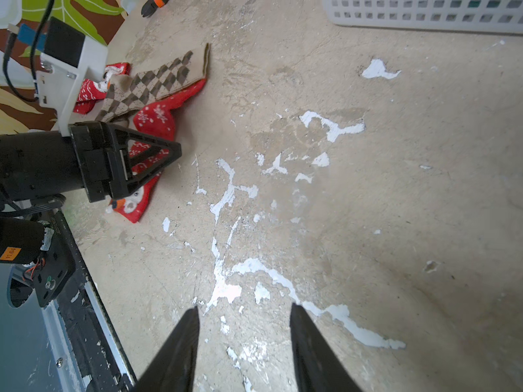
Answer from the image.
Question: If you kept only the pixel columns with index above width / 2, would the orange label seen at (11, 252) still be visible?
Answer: No.

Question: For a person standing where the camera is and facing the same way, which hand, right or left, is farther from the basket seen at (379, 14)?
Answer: Left.

